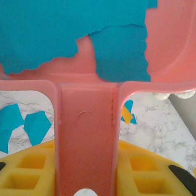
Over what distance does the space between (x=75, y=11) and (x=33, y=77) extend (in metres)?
0.045

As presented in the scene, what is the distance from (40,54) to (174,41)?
0.254 ft

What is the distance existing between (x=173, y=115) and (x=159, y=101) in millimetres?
89

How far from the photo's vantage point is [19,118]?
0.364 meters

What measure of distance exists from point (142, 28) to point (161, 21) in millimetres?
12

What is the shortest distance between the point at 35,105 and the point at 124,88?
387 mm

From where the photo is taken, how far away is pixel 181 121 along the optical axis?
739 millimetres

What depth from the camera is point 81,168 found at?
0.064m

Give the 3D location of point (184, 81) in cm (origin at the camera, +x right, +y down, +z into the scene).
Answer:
(3.7, -0.7, 7.1)

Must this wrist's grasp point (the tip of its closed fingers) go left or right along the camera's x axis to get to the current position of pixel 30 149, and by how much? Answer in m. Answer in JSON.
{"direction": "left", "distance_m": 0.024}

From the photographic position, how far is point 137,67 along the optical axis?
0.095 metres

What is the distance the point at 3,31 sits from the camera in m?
0.086

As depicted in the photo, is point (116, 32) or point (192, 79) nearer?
point (192, 79)

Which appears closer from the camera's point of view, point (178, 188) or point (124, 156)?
point (178, 188)

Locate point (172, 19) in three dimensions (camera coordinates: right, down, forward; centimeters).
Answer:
(4.2, -4.5, 9.4)

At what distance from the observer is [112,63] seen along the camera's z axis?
95 millimetres

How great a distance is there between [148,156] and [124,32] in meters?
0.068

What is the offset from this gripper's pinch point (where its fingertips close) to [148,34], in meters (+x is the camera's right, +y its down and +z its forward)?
(0.036, -0.067, 0.001)

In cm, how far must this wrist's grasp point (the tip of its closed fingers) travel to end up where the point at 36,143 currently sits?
30.9

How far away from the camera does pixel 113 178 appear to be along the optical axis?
0.062 m

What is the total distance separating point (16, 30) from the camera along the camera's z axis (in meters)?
0.087

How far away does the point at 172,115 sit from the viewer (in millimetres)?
718

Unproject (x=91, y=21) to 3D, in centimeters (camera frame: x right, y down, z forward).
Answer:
(-0.4, -4.4, 9.2)

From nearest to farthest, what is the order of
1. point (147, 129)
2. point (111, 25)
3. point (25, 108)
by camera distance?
point (111, 25) → point (25, 108) → point (147, 129)

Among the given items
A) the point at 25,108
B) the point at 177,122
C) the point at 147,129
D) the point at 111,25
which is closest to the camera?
the point at 111,25

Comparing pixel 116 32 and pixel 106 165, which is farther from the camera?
pixel 116 32

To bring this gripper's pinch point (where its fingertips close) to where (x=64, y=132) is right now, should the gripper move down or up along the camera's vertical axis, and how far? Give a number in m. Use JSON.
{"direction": "up", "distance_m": 0.017}
